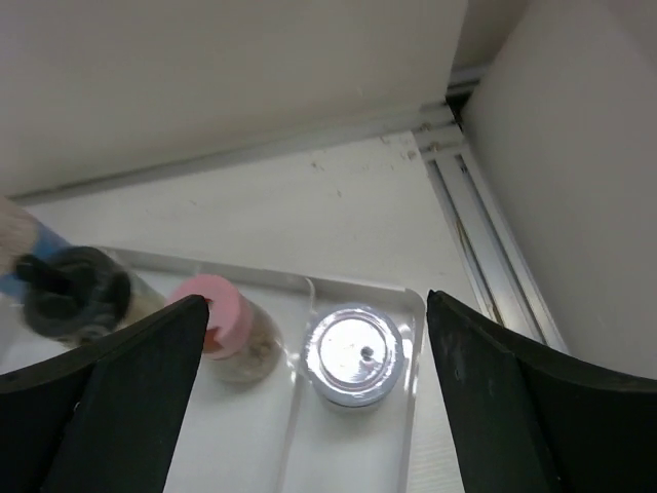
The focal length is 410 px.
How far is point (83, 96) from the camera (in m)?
0.352
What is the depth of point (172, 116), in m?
0.391
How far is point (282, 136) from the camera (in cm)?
44.3
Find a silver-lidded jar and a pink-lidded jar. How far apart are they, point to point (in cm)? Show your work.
Silver-lidded jar: at (352, 354), depth ≈ 23.8 cm
Pink-lidded jar: at (242, 344), depth ≈ 25.6 cm
Difference across the image ≈ 6.8 cm
Depth difference = 25.6 - 23.8 = 1.8 cm
Total distance = √(difference across the image² + depth difference²) = √(6.8² + 1.8²) = 7.0 cm
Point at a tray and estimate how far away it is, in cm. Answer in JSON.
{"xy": [263, 437], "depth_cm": 30.6}
